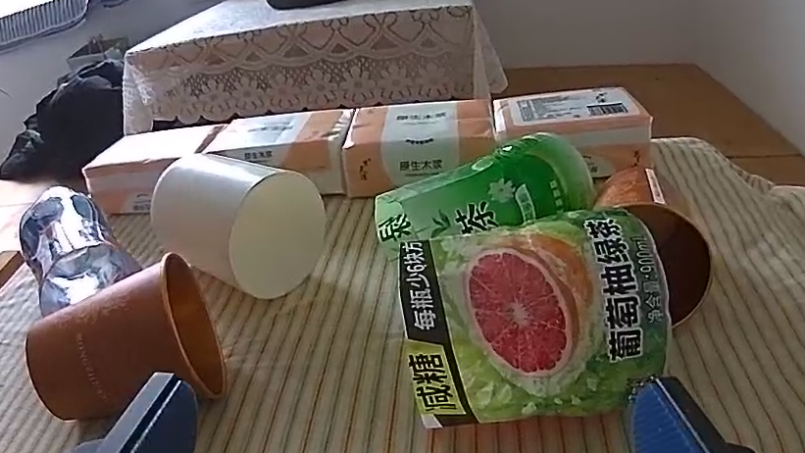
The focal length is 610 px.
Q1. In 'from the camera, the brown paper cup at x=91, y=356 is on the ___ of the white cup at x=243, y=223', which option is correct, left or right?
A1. left

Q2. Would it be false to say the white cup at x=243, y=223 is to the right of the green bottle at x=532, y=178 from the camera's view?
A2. yes

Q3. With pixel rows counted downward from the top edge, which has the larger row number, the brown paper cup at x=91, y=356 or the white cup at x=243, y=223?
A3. the brown paper cup

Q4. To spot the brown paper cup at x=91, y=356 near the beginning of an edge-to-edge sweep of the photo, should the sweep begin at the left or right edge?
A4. left

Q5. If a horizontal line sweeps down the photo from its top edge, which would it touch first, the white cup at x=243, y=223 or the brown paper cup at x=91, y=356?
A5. the white cup

